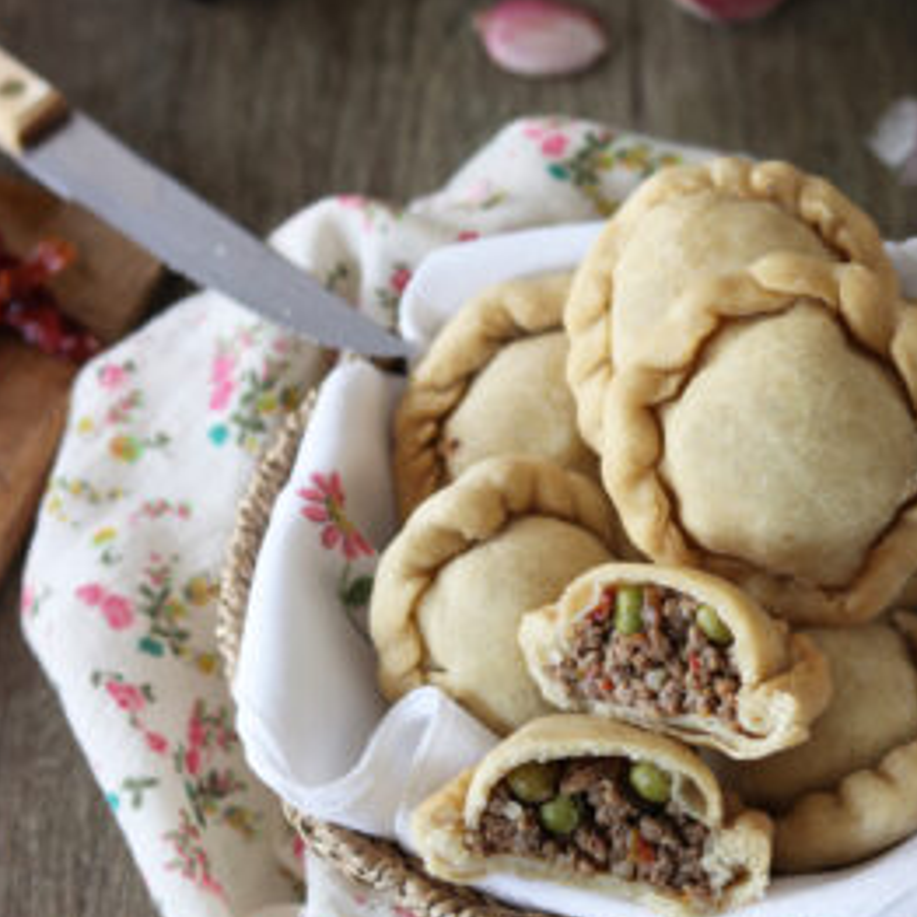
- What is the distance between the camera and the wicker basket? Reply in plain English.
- The distance between the lens and the wicker basket is 75.7 centimeters.
